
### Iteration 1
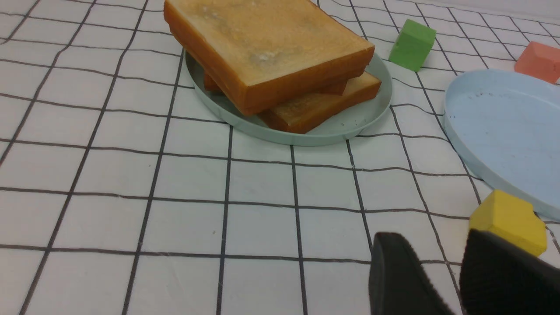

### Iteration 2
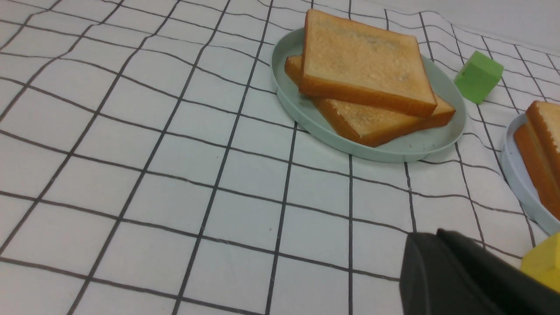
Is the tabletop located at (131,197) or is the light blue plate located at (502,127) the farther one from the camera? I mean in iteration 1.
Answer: The light blue plate, I'd say.
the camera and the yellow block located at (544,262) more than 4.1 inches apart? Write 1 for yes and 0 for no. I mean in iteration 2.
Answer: 1
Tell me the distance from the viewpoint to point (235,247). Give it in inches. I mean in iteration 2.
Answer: Around 9.2 inches.
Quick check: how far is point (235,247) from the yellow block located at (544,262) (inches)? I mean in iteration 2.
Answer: Roughly 7.6 inches.
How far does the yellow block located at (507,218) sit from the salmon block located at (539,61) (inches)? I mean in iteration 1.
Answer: roughly 10.4 inches
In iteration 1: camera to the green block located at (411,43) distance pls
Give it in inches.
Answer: Around 15.6 inches.
